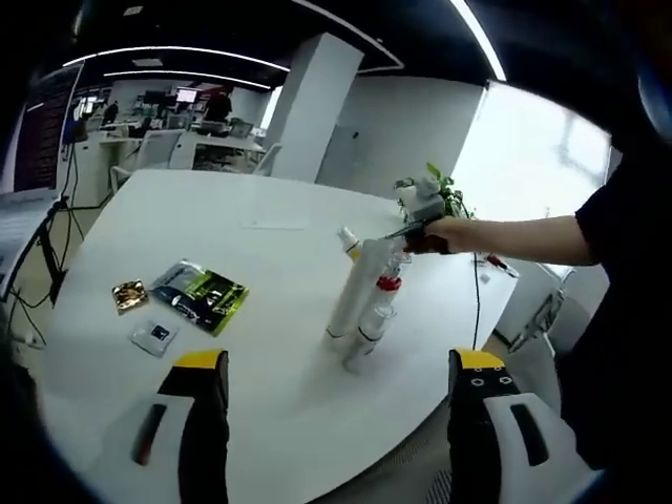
Is the distance from the camera to pixel (438, 160) greater than the distance to pixel (375, 275)? Write 1 for yes and 0 for no.

1

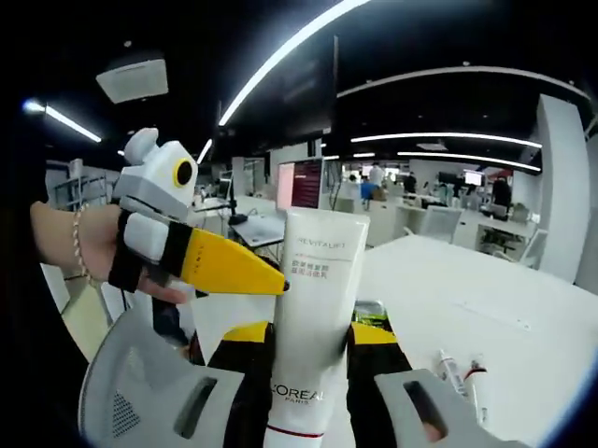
Is the distance from the camera to pixel (364, 162) greater than the distance to pixel (206, 217)? Write 1 for yes and 0 for no.

1

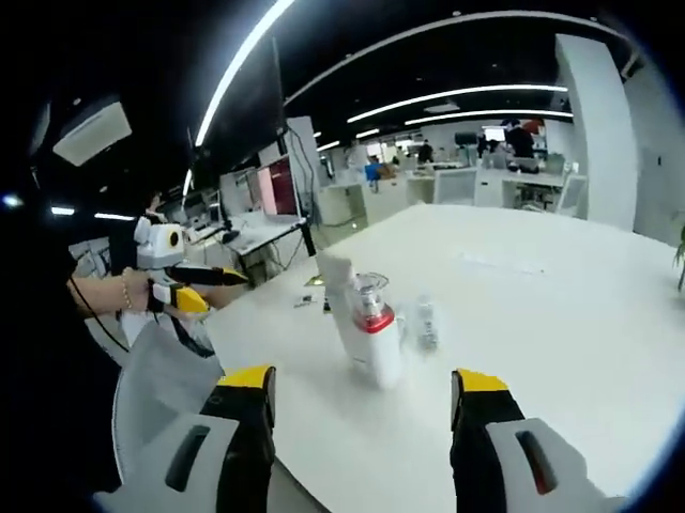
Is the distance from the camera to pixel (489, 270) greater than the distance to pixel (534, 369)? Write 1 for yes and 0 for no.

1

